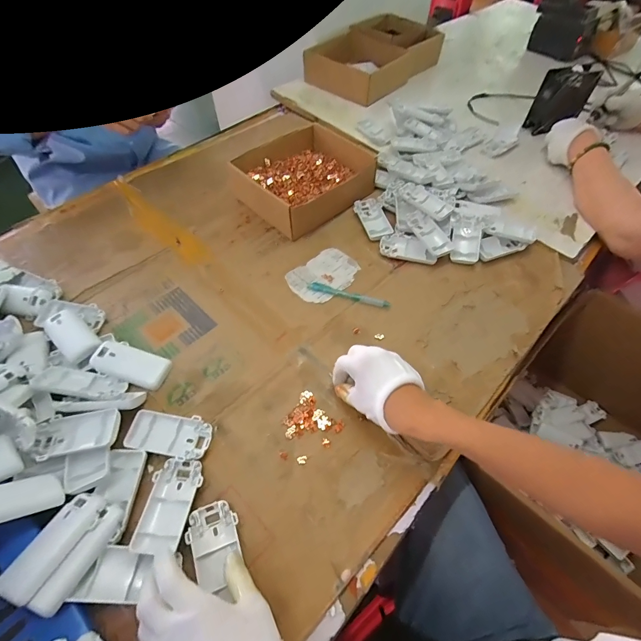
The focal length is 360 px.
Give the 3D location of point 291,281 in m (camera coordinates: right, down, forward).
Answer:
(-0.044, -0.060, 0.567)

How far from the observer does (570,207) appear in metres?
0.678

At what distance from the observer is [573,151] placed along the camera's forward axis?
687 mm

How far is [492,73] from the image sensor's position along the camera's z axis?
0.986 m

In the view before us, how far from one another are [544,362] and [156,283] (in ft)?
2.908

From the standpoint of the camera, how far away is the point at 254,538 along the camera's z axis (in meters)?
0.369

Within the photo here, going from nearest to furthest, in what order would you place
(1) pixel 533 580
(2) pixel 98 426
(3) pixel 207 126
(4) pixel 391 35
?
(2) pixel 98 426 < (1) pixel 533 580 < (4) pixel 391 35 < (3) pixel 207 126

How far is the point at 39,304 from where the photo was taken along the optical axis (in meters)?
0.522

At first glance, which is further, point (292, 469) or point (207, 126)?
point (207, 126)

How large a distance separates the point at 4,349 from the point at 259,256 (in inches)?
13.89

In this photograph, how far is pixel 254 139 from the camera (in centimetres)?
80.2

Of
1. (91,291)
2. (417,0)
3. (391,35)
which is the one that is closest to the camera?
(91,291)

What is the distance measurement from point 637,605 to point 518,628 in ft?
0.561

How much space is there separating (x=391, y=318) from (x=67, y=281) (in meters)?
0.501

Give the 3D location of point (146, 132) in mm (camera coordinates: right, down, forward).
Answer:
(-416, -450, 895)

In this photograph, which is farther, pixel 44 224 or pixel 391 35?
pixel 391 35

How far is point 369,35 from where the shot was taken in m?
0.924

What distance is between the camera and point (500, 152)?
741 mm

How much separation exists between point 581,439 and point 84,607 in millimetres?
862

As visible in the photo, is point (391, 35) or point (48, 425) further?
point (391, 35)

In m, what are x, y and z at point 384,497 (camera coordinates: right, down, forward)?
(0.073, 0.202, 0.390)

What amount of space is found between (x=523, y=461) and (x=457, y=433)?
0.067 m
